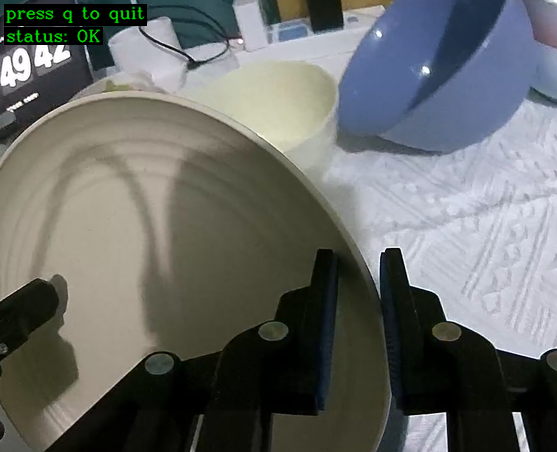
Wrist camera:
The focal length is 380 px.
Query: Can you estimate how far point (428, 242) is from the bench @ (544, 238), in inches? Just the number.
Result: 2.9
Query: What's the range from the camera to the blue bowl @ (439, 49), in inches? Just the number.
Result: 10.8
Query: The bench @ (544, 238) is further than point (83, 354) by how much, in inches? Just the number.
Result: 1.2
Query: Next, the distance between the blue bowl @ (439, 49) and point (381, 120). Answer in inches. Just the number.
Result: 3.6
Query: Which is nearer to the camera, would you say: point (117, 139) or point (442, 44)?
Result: point (117, 139)
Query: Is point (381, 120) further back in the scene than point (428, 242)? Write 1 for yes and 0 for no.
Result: 1
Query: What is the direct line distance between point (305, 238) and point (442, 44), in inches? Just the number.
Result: 9.8
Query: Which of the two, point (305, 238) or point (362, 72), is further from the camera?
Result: point (362, 72)
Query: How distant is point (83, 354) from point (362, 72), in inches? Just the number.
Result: 11.2
